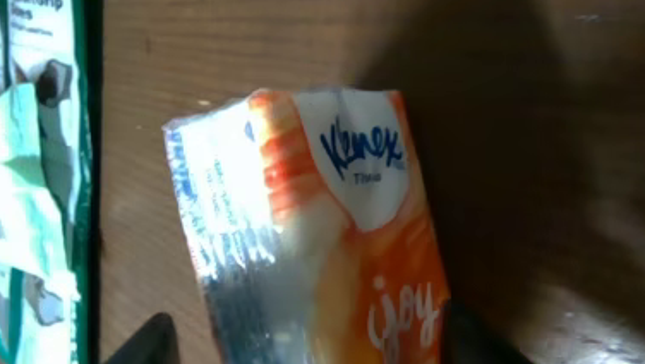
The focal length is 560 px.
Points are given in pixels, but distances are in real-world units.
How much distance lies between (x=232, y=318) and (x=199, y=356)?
0.114m

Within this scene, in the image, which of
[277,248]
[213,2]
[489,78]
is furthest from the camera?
[213,2]

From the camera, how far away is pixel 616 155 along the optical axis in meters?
0.095

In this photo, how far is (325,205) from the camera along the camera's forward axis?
90 mm

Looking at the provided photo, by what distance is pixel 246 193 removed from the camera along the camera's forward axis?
0.292 feet

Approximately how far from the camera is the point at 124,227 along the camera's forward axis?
8.84 inches

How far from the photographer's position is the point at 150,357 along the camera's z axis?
7.9 centimetres

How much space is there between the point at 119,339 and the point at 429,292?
18.1cm

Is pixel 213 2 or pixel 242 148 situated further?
pixel 213 2

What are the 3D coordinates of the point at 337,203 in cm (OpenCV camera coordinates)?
(0.2, 0.3, 9.3)

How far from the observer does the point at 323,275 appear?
0.288ft

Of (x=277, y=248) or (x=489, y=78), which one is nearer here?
(x=277, y=248)

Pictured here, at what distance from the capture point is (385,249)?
0.100 meters

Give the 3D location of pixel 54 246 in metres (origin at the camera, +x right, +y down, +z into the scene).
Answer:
(-0.115, 0.027, 0.234)

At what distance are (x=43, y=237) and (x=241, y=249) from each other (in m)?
0.178

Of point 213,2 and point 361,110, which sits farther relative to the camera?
point 213,2

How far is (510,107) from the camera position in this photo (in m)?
0.106

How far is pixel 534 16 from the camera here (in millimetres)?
100

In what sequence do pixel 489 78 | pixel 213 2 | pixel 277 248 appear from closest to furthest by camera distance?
1. pixel 277 248
2. pixel 489 78
3. pixel 213 2

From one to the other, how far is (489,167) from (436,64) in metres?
0.024

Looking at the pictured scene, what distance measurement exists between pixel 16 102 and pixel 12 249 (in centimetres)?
6.7

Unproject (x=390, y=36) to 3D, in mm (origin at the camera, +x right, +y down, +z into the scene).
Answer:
(15, -32, 122)

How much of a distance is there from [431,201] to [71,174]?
172 millimetres
